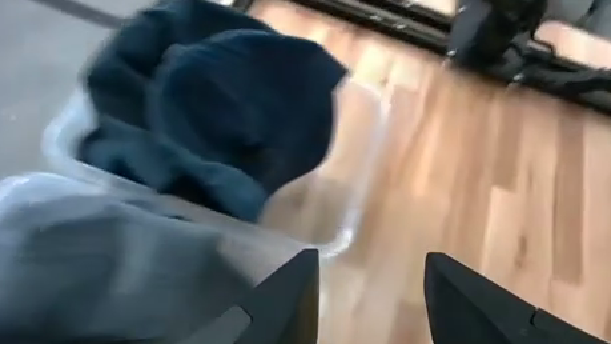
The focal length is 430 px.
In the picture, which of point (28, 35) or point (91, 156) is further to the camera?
point (28, 35)

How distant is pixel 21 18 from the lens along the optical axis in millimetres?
1732

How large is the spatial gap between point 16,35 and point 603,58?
73.45 inches

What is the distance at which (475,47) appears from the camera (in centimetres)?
64.7

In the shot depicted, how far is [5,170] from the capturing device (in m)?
1.415

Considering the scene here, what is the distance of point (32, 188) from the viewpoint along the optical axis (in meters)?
0.335

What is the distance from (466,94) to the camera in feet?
2.120

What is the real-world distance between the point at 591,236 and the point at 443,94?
286mm

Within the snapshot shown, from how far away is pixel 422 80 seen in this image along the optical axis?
647 millimetres

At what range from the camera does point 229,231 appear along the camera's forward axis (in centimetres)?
32.8

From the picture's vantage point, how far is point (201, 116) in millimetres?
354

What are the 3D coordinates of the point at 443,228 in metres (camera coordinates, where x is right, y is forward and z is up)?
(0.174, 0.527, -0.071)

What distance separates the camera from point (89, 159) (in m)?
0.359

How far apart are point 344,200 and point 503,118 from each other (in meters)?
0.294

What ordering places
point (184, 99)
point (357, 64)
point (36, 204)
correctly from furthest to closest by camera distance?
point (357, 64)
point (184, 99)
point (36, 204)

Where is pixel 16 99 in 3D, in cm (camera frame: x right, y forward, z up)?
(-97.1, 154.7, 24.2)

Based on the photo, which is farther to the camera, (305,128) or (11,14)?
(11,14)

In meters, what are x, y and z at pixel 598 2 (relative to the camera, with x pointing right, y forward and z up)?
(1.501, 2.125, 0.872)

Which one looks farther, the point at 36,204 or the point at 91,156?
the point at 91,156

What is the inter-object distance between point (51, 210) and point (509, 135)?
0.574 metres

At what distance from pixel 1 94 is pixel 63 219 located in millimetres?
1589

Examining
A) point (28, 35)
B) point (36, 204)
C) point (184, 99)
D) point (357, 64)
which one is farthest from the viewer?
point (28, 35)

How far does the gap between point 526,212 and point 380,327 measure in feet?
0.857
